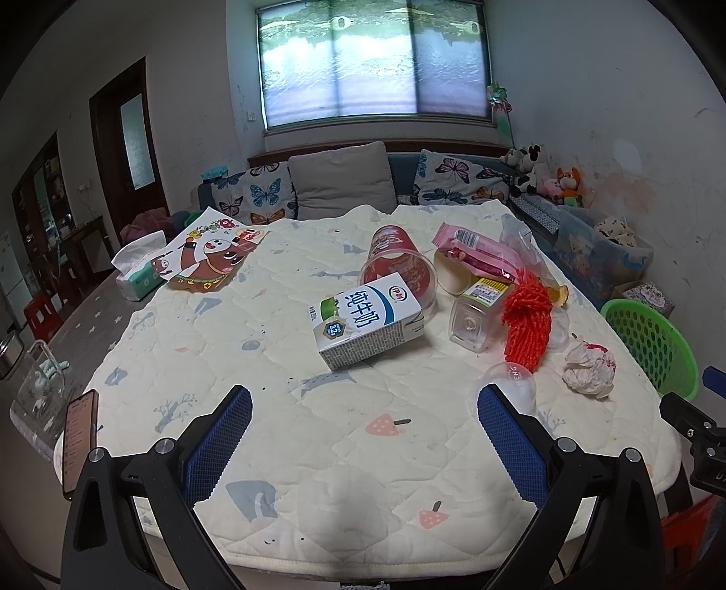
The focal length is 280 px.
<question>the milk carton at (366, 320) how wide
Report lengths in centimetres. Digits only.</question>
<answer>7.1</answer>
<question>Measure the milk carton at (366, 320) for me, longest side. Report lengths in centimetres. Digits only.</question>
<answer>10.5</answer>
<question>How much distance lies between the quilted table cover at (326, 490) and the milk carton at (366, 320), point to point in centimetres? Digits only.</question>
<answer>15.9</answer>
